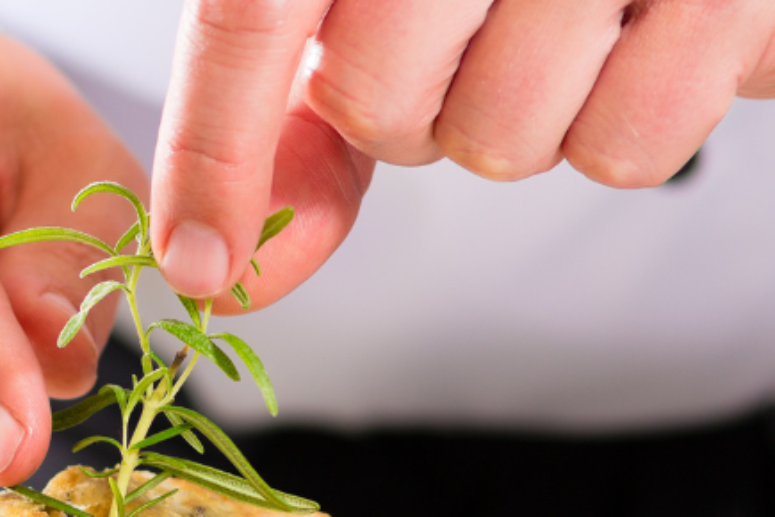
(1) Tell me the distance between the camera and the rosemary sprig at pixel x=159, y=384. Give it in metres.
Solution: I'd estimate 0.507 meters.
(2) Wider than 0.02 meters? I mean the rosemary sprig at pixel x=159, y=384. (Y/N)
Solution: Y
